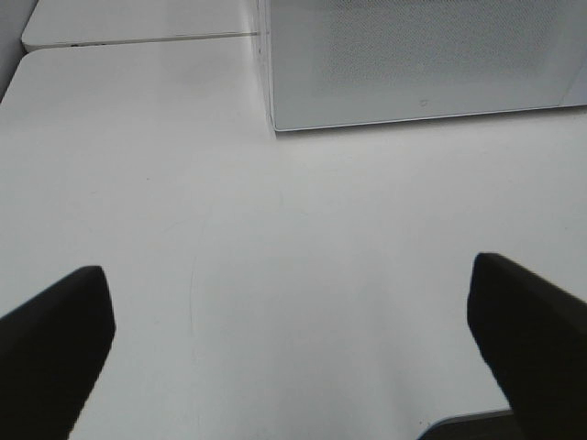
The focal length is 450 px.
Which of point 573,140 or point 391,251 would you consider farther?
point 573,140

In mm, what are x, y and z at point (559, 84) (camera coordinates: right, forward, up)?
(313, 536, 135)

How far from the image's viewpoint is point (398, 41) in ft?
1.532

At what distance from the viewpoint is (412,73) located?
1.639 feet

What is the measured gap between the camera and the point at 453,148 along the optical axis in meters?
0.533

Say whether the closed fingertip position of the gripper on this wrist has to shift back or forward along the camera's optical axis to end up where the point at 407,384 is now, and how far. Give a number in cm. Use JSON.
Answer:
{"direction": "forward", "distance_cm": 23.6}

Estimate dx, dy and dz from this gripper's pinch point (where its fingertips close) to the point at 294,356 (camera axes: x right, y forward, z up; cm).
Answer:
(0.3, 25.3, -9.7)

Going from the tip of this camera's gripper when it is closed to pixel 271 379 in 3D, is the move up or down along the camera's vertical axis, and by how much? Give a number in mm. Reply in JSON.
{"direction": "down", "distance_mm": 111}

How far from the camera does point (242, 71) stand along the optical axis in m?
0.653

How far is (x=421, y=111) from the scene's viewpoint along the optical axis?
54.2 centimetres

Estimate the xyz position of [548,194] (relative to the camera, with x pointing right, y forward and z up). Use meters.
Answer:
(0.272, 0.483, 0.005)

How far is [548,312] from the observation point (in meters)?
0.089

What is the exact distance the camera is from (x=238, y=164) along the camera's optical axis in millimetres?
526

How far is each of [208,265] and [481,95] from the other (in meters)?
0.368

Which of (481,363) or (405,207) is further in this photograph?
(405,207)

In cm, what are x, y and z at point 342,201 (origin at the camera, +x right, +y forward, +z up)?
(5.4, 48.4, -0.1)

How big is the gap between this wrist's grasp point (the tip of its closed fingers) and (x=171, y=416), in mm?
276

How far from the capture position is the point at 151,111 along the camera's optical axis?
59.5 cm

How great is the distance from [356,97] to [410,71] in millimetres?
64

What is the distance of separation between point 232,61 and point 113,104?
181mm

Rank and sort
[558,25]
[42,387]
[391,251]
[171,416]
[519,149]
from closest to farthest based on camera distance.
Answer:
[42,387] < [171,416] < [391,251] < [558,25] < [519,149]

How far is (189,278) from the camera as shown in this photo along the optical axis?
425 mm

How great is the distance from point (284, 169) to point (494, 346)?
1.371ft

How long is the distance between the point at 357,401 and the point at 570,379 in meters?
0.293

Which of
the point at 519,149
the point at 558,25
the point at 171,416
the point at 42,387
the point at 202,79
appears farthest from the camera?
the point at 202,79

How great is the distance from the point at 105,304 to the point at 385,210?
15.12 inches

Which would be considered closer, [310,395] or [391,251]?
[310,395]
